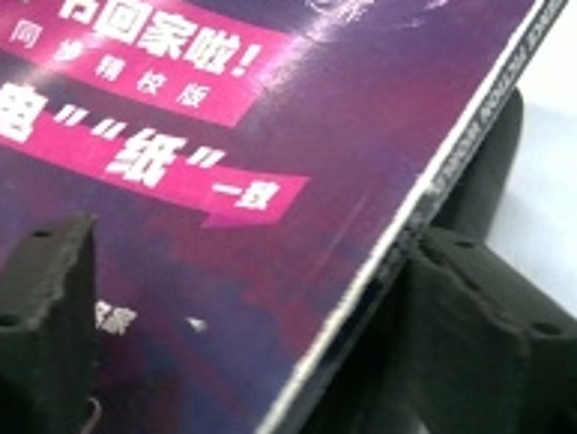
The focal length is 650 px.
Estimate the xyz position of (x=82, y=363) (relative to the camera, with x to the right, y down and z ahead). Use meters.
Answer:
(-0.028, 0.020, 0.086)

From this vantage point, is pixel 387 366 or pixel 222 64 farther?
pixel 222 64

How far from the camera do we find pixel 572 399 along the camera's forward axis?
0.239 ft

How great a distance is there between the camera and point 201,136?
0.443 feet

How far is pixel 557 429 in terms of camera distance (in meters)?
0.073

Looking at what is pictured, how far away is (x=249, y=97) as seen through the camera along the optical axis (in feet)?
0.442

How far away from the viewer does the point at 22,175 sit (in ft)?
0.458

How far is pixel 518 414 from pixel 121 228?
0.248 ft

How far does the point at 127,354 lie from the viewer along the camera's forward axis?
9.9 cm

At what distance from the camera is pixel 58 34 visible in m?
0.156

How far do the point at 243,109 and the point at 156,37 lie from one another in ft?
0.127

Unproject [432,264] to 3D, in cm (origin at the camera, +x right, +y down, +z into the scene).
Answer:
(1.9, 0.6, 8.9)

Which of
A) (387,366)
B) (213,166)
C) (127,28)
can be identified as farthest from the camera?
(127,28)

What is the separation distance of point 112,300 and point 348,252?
0.041m

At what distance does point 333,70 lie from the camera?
0.434 feet

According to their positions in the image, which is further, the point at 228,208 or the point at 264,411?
the point at 228,208

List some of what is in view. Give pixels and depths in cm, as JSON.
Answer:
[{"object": "cover", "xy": [55, 115], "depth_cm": 14.7}]
